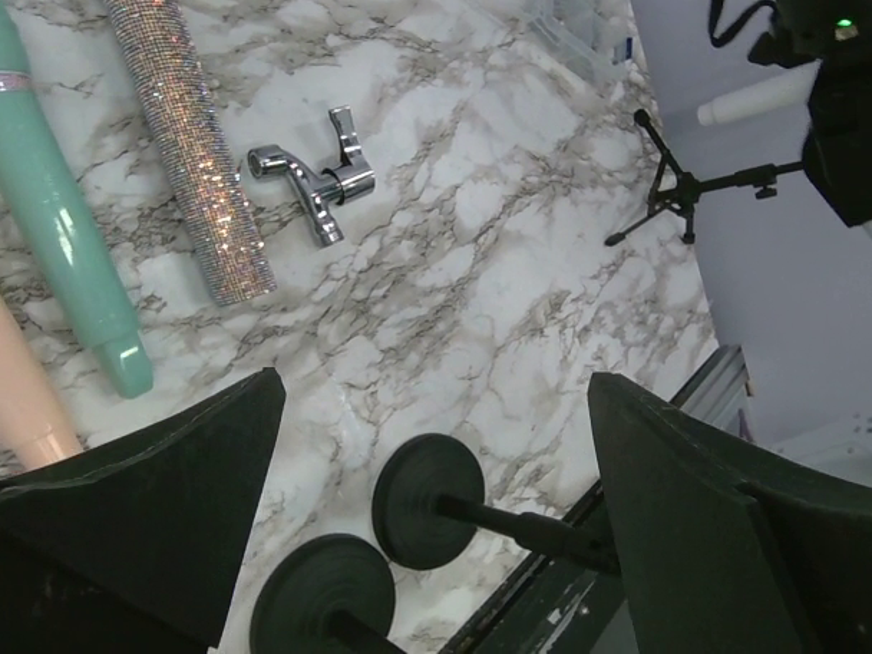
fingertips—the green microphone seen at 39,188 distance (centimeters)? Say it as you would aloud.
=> Twenty-six centimetres
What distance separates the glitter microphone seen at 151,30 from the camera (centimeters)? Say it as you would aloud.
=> Thirty-one centimetres
